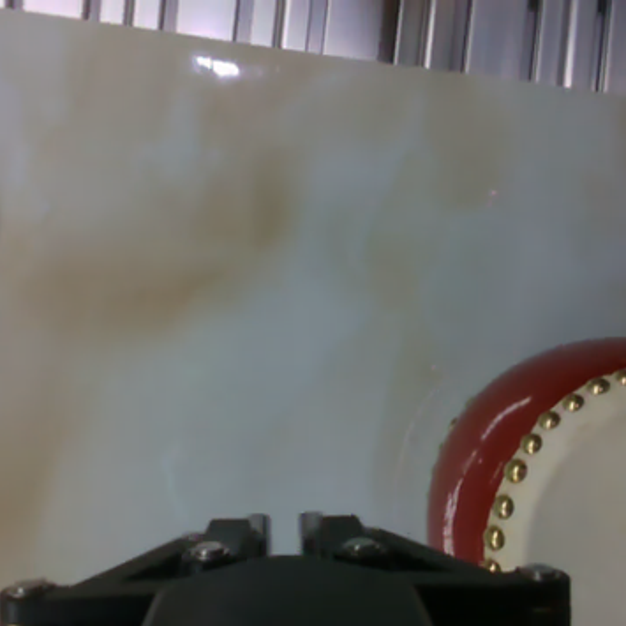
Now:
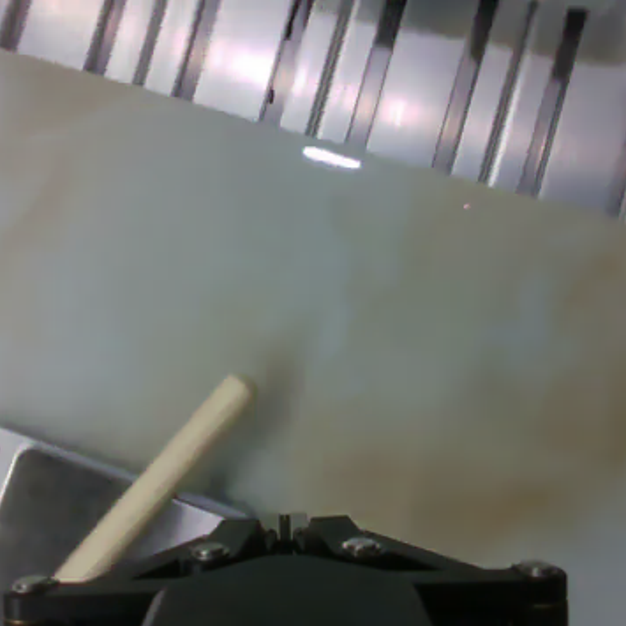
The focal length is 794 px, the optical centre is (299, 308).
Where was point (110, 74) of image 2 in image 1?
out of view
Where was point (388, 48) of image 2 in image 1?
out of view
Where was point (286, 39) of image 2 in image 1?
out of view
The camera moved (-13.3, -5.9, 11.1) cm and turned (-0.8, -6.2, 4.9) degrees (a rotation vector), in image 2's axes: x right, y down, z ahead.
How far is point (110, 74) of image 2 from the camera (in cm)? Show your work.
Same point in image 1: out of view, so can't triangulate
Estimated depth ≈ 32.1 cm
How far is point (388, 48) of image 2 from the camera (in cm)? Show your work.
Same point in image 1: out of view, so can't triangulate
Estimated depth ≈ 32.0 cm
